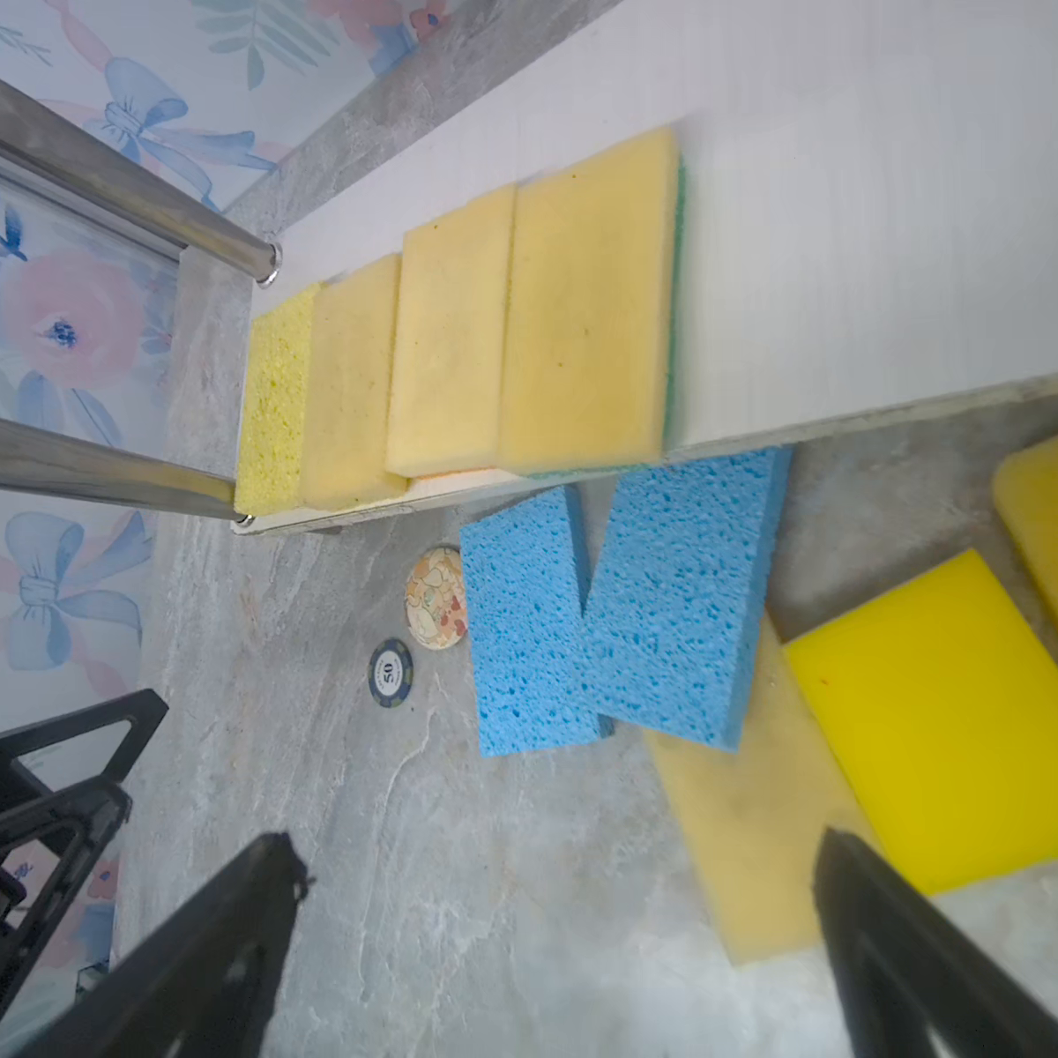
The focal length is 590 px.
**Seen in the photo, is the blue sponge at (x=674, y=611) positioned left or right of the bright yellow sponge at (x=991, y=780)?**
left

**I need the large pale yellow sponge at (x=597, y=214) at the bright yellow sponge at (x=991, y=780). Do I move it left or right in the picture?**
right

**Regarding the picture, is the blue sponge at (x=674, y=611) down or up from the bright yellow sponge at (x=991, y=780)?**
up

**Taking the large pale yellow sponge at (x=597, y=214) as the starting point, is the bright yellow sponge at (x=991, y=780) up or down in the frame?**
down

